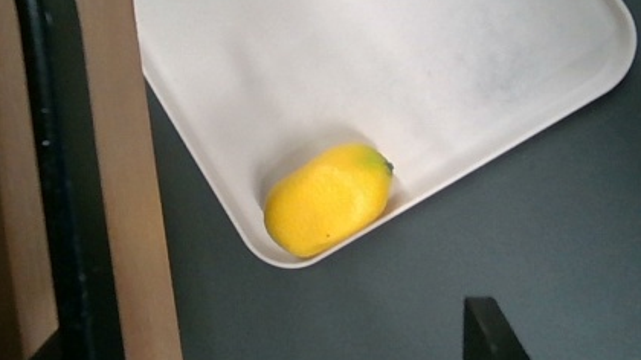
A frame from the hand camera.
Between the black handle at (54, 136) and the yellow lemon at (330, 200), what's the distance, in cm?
Estimated: 22.7 cm.

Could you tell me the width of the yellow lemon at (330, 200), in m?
Close to 0.048 m.

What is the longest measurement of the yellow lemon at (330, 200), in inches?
About 3.1 in.

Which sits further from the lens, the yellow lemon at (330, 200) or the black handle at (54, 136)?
The farther one is the yellow lemon.

